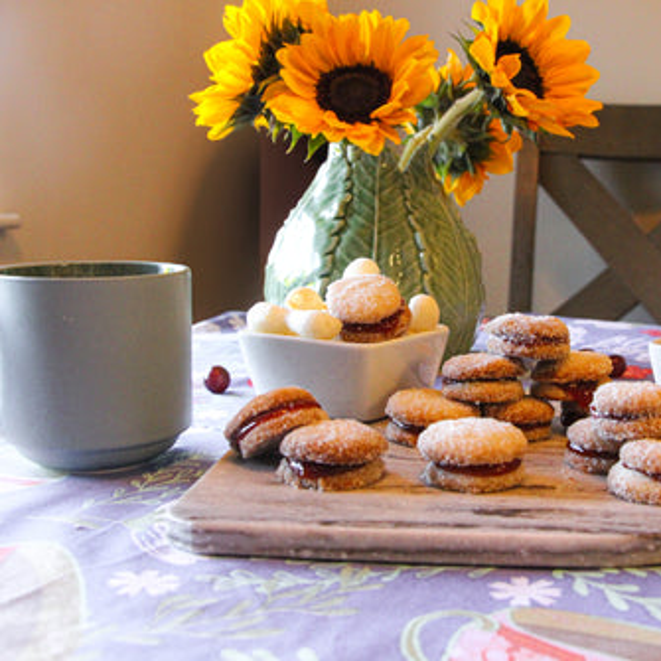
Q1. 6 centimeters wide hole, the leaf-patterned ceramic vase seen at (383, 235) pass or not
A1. No

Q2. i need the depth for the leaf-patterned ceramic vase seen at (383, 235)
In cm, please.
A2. 84.5

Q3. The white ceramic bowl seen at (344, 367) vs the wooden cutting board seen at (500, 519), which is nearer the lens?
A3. wooden cutting board

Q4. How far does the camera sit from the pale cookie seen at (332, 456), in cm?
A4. 60.4

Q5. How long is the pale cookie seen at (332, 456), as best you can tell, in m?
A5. 0.054

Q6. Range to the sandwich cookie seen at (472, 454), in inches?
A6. 23.8

